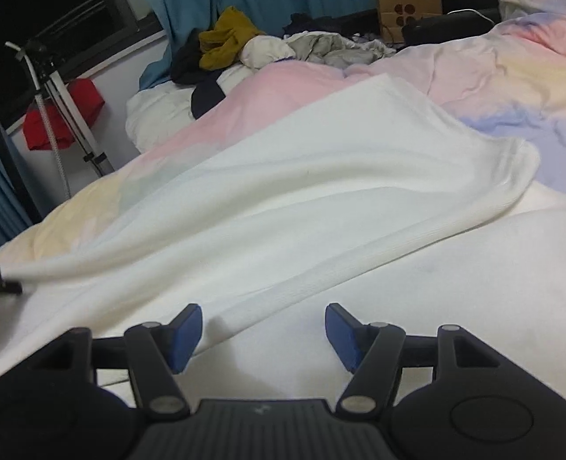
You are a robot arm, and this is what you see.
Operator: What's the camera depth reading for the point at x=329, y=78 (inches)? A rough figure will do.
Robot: 18
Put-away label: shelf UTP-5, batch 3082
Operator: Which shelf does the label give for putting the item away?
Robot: The label gives shelf UTP-5.
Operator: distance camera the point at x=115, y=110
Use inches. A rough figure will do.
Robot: 54
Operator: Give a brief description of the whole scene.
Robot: A black gripper with blue fingertips hovers over a bed or similar soft surface covered in white and pastel-coloured fabric. Behind it are a heap of clothes or cloths in several colours, including a mustard-yellow one, and something red hanging near a metal stand on the left.
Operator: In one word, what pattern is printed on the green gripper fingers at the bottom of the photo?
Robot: Black
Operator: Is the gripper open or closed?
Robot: The gripper is open, with a gap between its two fingers.
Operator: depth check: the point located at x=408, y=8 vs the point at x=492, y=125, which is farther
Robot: point located at x=408, y=8
